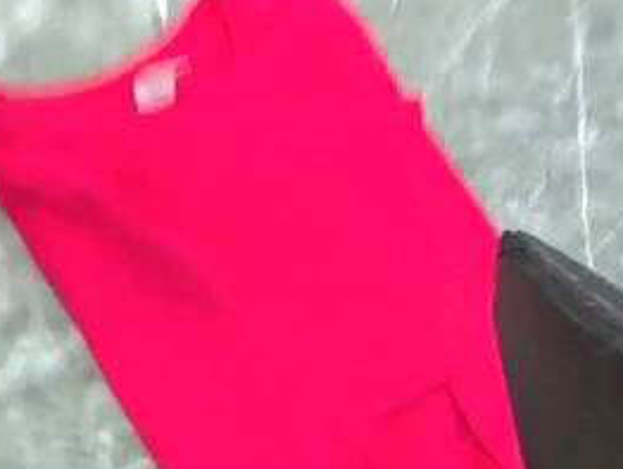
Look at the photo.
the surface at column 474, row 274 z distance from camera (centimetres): 55.8
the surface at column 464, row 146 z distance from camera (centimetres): 59.8
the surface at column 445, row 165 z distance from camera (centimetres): 57.9
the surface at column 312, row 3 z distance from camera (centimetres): 57.1
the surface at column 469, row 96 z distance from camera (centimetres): 61.3
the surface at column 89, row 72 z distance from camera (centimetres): 50.8
